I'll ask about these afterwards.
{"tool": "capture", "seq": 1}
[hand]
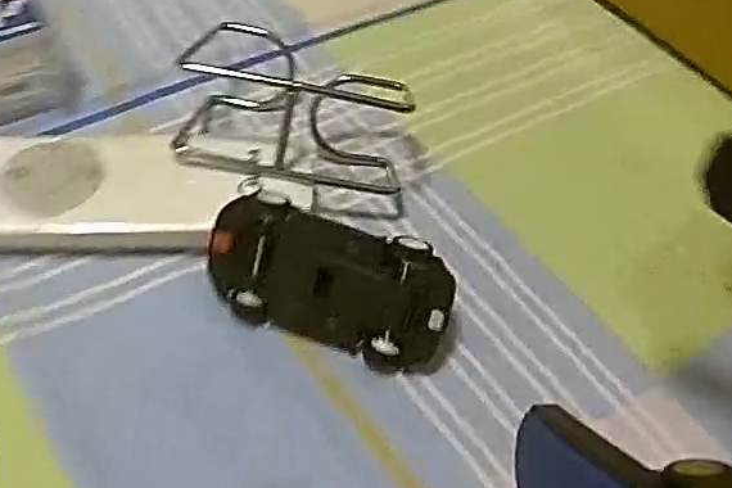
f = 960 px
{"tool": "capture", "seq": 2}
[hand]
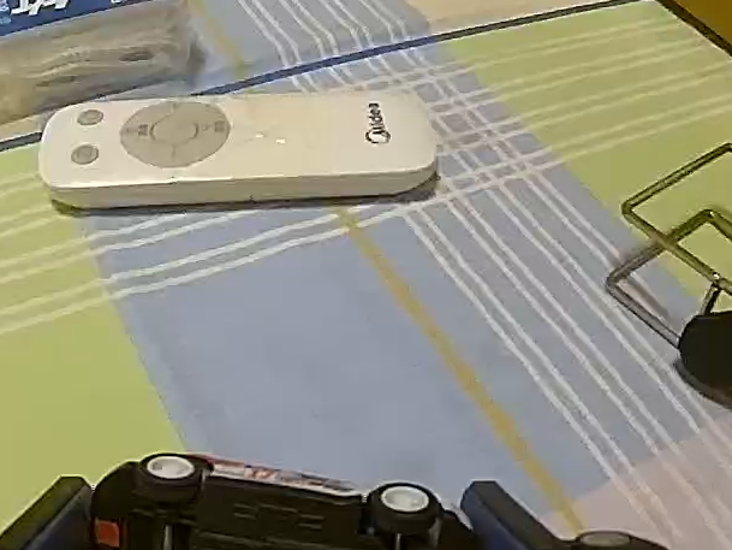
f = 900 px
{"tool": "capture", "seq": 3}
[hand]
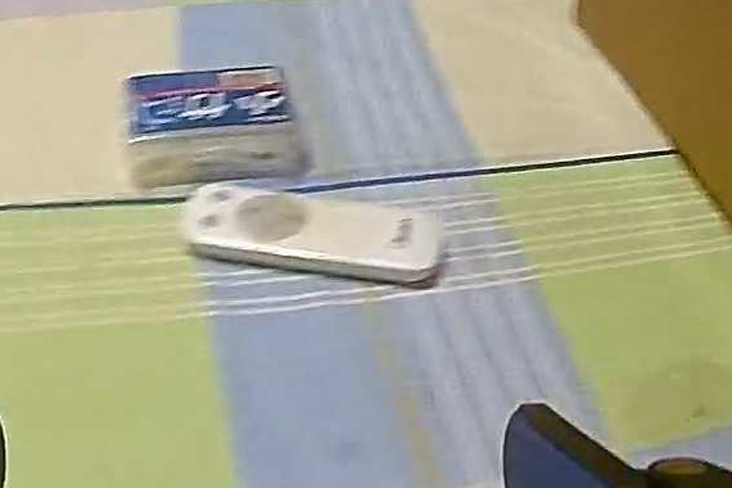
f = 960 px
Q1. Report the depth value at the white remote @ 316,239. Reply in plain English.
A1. The camera is 41.5cm from the white remote @ 316,239.

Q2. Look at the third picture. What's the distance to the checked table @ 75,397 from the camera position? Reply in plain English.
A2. I'd estimate 36.1cm.

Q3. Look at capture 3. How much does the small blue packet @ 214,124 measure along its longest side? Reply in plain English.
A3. 7.9cm.

